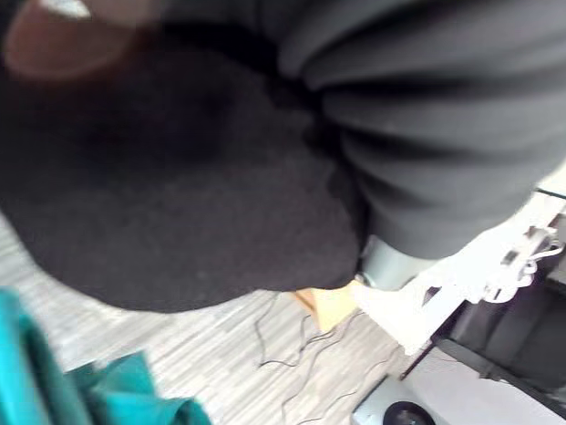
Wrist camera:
- point (317, 389) to the black cloth seen at (164, 184) straight line: 1956 mm
- depth order the black cloth seen at (164, 184) vs point (224, 385) - farther: point (224, 385)
- relative depth point (317, 389) wrt point (229, 319): 733 mm
- depth difference (point (548, 324) farther than point (37, 256)): 823 mm
- direct distance point (224, 385)–point (478, 315): 1013 mm
